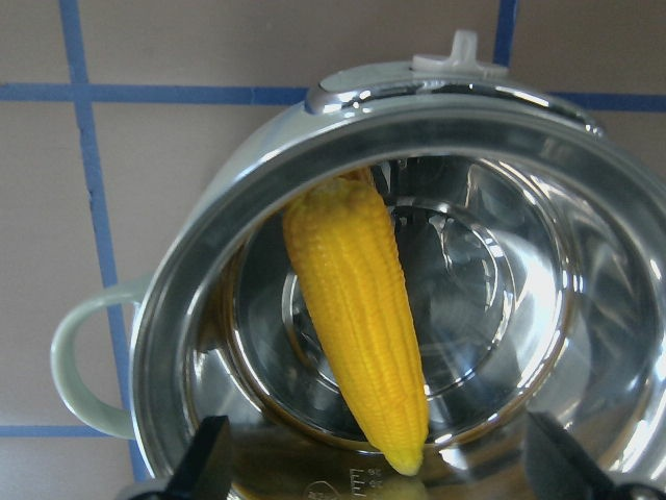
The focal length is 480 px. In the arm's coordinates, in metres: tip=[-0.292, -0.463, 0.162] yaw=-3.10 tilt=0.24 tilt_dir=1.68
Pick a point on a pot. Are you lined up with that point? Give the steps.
Pot: pixel (548, 285)
Where the gripper would land: (359, 328)
Error right in the picture ~ 0.106 m
Error up in the picture ~ 0.001 m
Picture right, in the arm's axes = (cos(yaw), sin(yaw)) = (cos(-3.10), sin(-3.10)) = (-0.999, -0.042)
Picture up, in the arm's axes = (-sin(yaw), cos(yaw)) = (0.042, -0.999)
Move = error right * picture right + error up * picture up = 0.106 * (-0.999, -0.042) + 0.001 * (0.042, -0.999) = (-0.106, -0.005) m
Target = tip + move = (-0.292, -0.463) + (-0.106, -0.005) = (-0.398, -0.468) m
Length of the move = sqrt((-0.106)**2 + (-0.005)**2) = 0.106 m
Lined up (within 0.02 m)? 0.106 >= 0.02, so no
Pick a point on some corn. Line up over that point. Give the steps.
Corn: pixel (338, 228)
Where the gripper would land: (359, 328)
Error right in the picture ~ -0.010 m
Error up in the picture ~ 0.047 m
Picture right, in the arm's axes = (cos(yaw), sin(yaw)) = (cos(-3.10), sin(-3.10)) = (-0.999, -0.042)
Picture up, in the arm's axes = (-sin(yaw), cos(yaw)) = (0.042, -0.999)
Move = error right * picture right + error up * picture up = -0.010 * (-0.999, -0.042) + 0.047 * (0.042, -0.999) = (0.012, -0.047) m
Target = tip + move = (-0.292, -0.463) + (0.012, -0.047) = (-0.280, -0.510) m
Length of the move = sqrt(0.012**2 + (-0.047)**2) = 0.049 m
Lined up before the move (within 0.02 m)? 0.049 >= 0.02, so no
